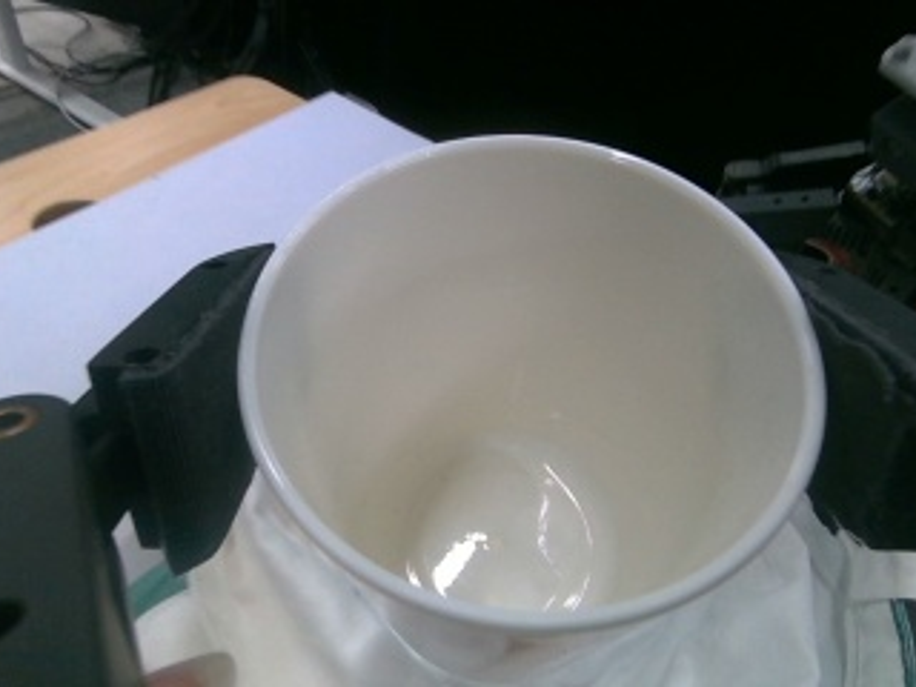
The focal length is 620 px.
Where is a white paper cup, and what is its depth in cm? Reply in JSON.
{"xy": [536, 387], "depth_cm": 15.0}
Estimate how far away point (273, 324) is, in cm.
9.0
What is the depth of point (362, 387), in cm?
12.6
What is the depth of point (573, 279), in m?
0.126
